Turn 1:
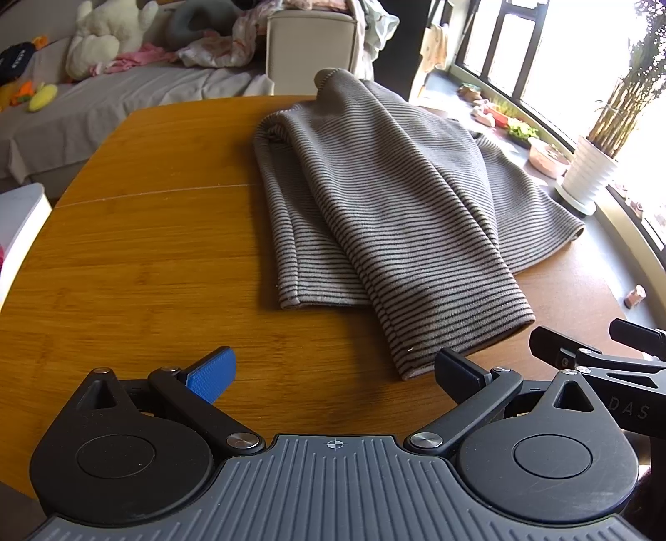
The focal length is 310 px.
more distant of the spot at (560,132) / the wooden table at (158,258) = spot at (560,132)
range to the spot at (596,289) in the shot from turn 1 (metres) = 0.237
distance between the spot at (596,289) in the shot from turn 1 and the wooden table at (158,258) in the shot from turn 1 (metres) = 0.399
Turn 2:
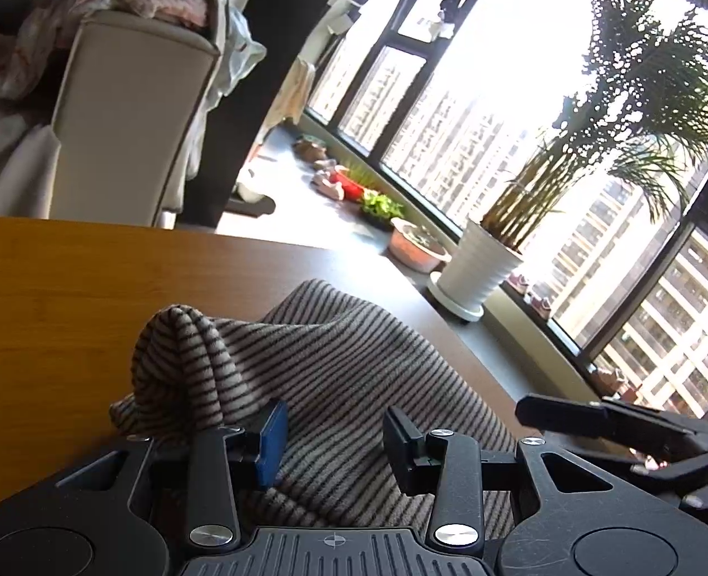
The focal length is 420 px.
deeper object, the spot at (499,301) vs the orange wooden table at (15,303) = spot at (499,301)
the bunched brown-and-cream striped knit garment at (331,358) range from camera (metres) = 0.164
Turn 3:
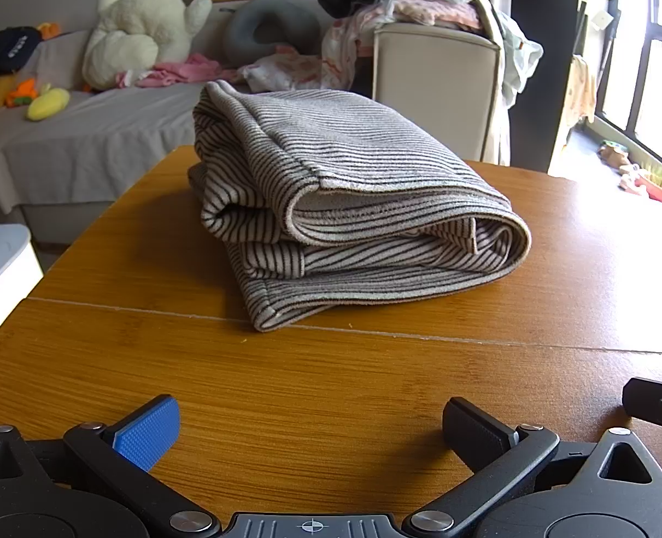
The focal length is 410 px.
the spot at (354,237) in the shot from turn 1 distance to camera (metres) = 0.193
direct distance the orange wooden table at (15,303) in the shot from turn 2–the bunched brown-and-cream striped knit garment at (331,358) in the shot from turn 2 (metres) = 0.175
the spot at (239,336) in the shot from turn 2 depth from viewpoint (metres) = 0.143
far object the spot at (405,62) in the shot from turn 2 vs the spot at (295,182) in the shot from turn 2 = spot at (405,62) in the shot from turn 2
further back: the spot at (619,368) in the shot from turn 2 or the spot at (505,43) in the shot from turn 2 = spot at (505,43) in the shot from turn 2
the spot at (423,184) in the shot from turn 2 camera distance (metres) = 2.701
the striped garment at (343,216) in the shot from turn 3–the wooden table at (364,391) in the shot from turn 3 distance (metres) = 0.078
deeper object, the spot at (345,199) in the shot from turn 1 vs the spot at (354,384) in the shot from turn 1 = spot at (345,199) in the shot from turn 1
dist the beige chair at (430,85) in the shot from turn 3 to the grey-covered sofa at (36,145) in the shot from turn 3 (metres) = 1.002
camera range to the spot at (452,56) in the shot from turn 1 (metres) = 3.020
